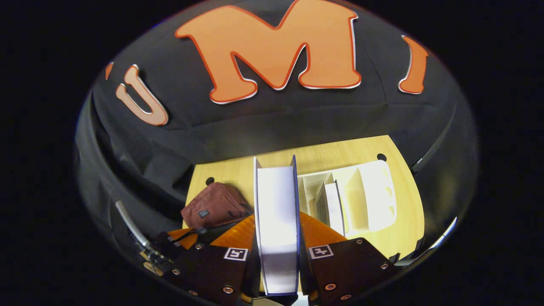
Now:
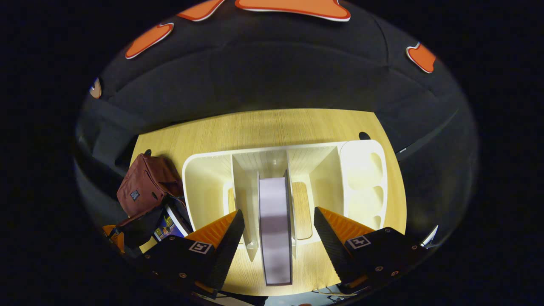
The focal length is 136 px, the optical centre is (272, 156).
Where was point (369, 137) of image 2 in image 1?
[385, 156]
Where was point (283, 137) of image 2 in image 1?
[322, 165]
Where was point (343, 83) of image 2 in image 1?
[358, 122]
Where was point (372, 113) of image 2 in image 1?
[386, 135]
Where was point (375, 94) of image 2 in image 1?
[382, 122]
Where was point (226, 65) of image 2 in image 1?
[287, 121]
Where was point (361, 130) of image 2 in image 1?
[378, 152]
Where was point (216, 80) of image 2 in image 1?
[278, 130]
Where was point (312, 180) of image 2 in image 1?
[346, 192]
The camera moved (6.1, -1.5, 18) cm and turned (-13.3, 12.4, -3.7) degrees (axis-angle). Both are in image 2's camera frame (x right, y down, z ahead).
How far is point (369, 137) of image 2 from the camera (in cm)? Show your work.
Match in image 1: (385, 156)
Lens distortion: too large to triangulate
Depth by eye ≈ 42.6 cm
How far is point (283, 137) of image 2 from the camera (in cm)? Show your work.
Match in image 1: (322, 165)
Lens distortion: small
Without the rotation = (322, 165) rotated by (13.3, -12.4, 3.7) degrees = (291, 136)
Shift in x = 291 - 283 = 8 px, too small to triangulate
Depth by eye ≈ 41.4 cm
